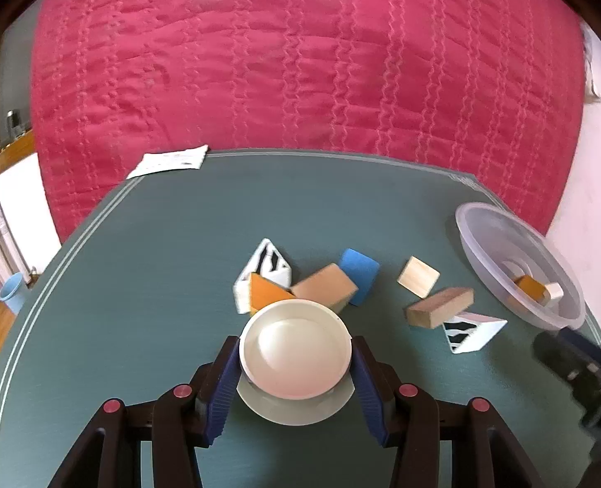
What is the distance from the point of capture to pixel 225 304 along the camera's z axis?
0.606ft

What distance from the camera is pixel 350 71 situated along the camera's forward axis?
0.417 meters

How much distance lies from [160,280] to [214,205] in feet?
0.439

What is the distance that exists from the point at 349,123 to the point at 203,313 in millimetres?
464

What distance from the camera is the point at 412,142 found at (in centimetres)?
50.1

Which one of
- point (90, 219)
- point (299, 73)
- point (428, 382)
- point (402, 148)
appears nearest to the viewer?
point (428, 382)

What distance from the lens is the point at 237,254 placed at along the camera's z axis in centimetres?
23.3

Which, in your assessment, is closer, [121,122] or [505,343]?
[505,343]

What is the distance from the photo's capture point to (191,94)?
0.420 m

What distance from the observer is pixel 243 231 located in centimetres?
26.3

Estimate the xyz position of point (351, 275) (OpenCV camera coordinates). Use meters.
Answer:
(0.040, 0.024, 0.196)

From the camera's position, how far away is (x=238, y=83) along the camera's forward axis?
42.0 centimetres

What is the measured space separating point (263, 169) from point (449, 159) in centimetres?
44.4

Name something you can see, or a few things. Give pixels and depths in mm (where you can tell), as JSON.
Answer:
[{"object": "white paper", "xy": [169, 162], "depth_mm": 423}, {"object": "clear bowl", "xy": [478, 227]}, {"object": "white round lid", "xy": [296, 348], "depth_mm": 104}]

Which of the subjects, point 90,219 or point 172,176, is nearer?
point 90,219

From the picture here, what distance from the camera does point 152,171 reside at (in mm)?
396

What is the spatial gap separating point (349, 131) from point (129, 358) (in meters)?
0.522

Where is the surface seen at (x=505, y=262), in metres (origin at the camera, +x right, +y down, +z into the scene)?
(0.269, 0.015, 0.254)
